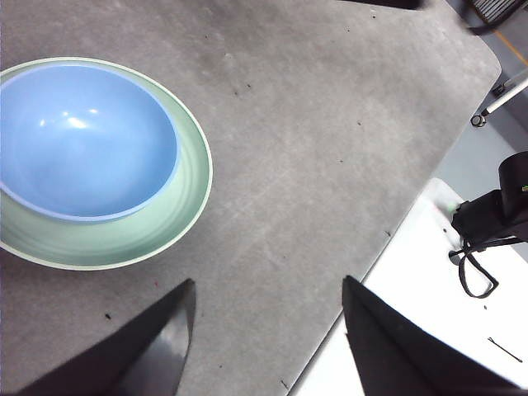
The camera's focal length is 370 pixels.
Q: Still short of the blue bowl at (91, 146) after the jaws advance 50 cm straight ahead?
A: Nope.
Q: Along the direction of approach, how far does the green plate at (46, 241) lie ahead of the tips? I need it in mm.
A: 137 mm.
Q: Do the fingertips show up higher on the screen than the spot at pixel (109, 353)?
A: Yep.
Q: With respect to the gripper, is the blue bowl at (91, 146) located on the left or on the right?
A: Left.
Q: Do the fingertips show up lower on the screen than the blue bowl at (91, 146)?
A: Yep.
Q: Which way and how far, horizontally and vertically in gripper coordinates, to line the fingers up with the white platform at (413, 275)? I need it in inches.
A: 6.7 in right; 6.8 in down.
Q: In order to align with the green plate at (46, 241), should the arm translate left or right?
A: Left.
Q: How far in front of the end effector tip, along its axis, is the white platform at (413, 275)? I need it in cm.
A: 28.1 cm.
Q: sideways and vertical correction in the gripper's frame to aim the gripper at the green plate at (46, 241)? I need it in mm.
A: 161 mm left; 52 mm down.
